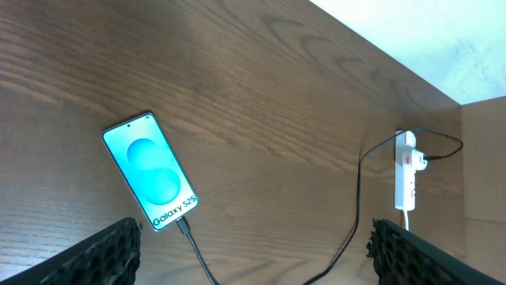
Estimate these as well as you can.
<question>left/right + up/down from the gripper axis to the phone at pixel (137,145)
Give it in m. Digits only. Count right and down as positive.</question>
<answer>[-0.152, 0.076]</answer>
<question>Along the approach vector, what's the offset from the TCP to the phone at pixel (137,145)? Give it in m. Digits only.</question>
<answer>0.225</answer>
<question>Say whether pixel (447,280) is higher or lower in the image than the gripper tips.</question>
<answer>lower</answer>
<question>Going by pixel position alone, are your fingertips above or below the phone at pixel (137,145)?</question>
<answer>below</answer>
